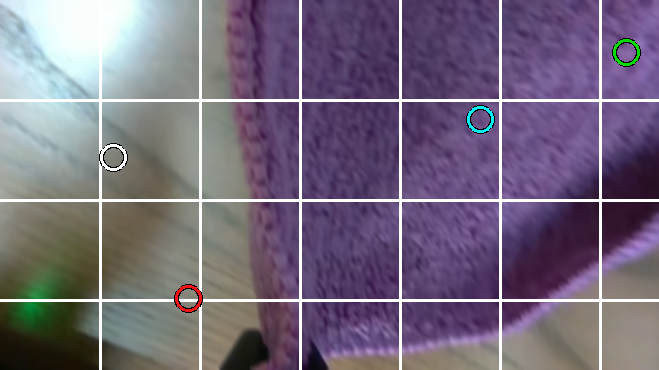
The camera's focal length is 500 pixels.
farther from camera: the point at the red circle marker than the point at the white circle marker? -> yep
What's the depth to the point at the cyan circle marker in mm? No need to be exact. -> 139 mm
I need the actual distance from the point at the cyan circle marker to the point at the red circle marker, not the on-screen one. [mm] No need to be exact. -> 120 mm
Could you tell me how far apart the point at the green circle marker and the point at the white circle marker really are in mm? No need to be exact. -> 142 mm
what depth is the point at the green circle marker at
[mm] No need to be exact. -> 133 mm
